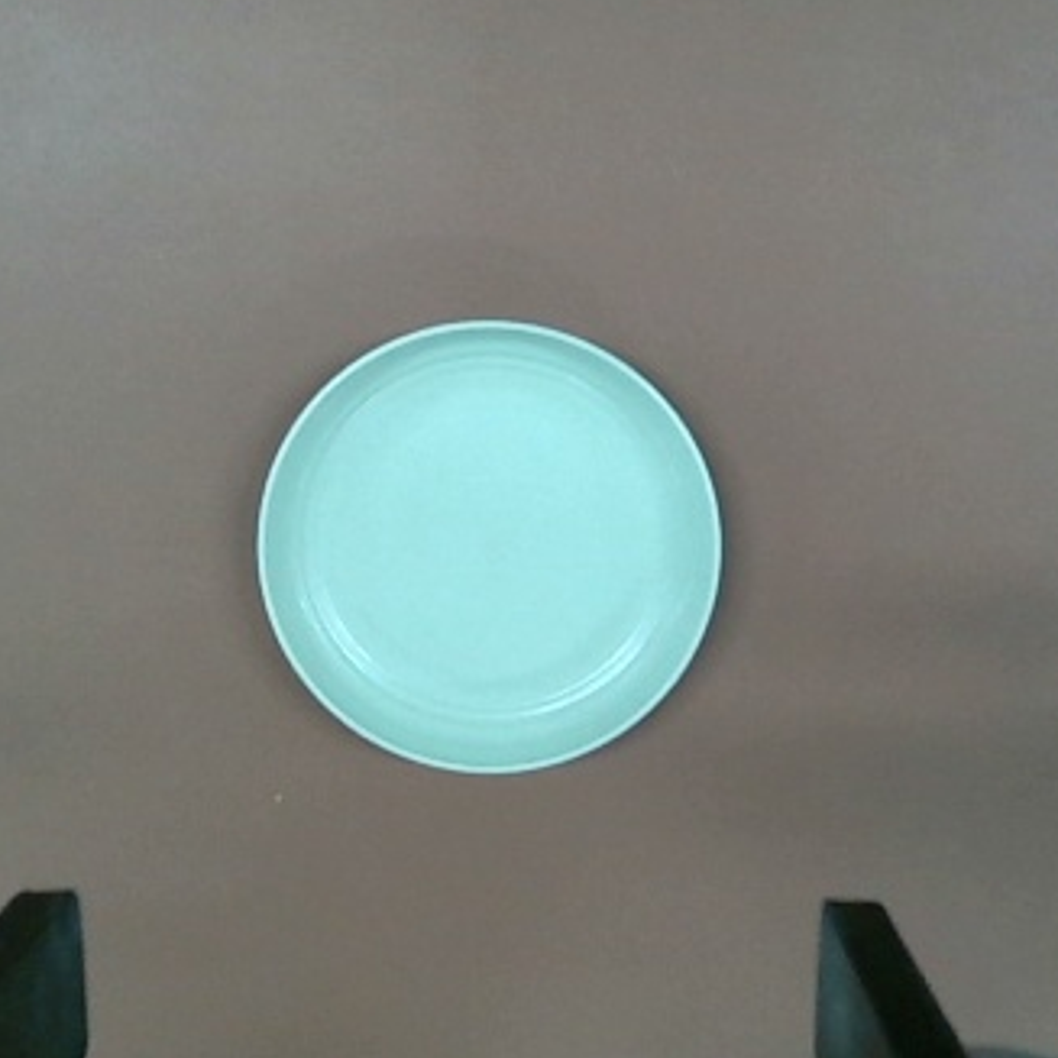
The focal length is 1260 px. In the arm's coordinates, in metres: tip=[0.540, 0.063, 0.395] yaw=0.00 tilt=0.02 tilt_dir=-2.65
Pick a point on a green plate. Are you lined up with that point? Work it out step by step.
Green plate: pixel (490, 545)
Where the gripper would land: (524, 496)
Offset right in the picture ≈ -0.016 m
Offset up in the picture ≈ -0.022 m
Picture right, in the arm's axes = (cos(yaw), sin(yaw)) = (cos(0.00), sin(0.00)) = (1.000, 0.000)
Picture up, in the arm's axes = (-sin(yaw), cos(yaw)) = (0.000, 1.000)
Move = offset right * picture right + offset up * picture up = -0.016 * (1.000, 0.000) + (-0.022) * (0.000, 1.000) = (-0.016, -0.022) m
New position = tip + move = (0.540, 0.063) + (-0.016, -0.022) = (0.524, 0.041) m
Distance to move = sqrt((-0.016)^2 + (-0.022)^2) = 0.027 m
Lined up (within 0.02 m)? 0.027 >= 0.02, so no
